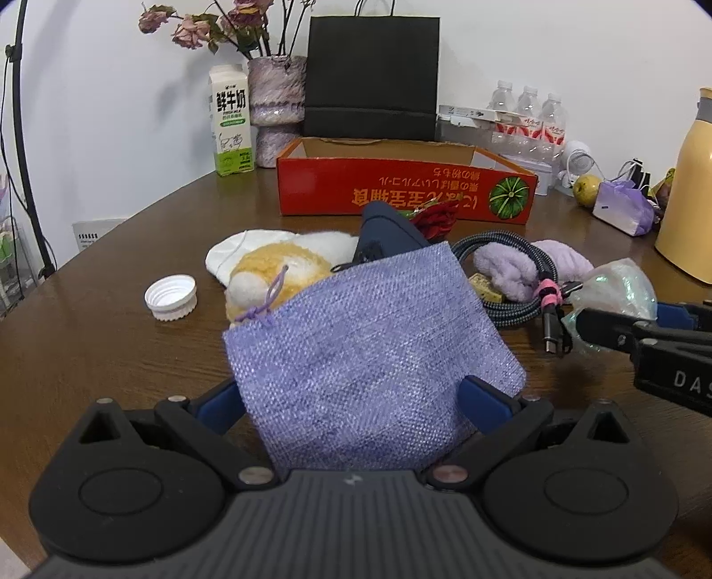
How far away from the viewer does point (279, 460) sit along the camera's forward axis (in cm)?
11.4

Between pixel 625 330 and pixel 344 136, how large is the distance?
1.948 ft

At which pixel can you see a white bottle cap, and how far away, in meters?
[171, 296], 0.212 meters

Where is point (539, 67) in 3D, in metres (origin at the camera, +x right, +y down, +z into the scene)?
(0.417, -0.518, 0.527)

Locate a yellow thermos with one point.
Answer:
(689,201)

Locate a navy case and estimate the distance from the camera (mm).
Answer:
(387,231), 206 mm

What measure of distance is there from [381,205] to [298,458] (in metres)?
0.202

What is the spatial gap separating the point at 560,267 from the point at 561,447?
20.5cm

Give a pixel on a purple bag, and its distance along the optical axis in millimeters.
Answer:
(622, 209), 428 millimeters

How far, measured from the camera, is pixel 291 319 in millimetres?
136

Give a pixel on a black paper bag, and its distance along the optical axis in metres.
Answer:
[371, 80], 0.528 metres

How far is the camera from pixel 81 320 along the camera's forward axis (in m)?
0.211

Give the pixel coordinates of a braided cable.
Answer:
(503, 242)

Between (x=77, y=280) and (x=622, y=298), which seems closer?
(x=622, y=298)

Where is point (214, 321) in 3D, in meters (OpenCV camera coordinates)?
(-0.098, 0.017, 0.218)

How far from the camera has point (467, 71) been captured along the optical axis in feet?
1.878

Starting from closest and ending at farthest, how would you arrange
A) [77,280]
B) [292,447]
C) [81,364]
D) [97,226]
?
[292,447], [81,364], [77,280], [97,226]

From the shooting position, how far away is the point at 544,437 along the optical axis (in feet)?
0.257

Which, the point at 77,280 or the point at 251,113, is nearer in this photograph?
the point at 77,280

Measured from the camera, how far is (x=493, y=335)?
0.177 metres

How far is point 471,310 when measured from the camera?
0.571 feet

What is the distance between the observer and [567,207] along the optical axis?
1.692ft

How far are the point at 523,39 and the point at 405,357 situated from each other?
2.564 feet
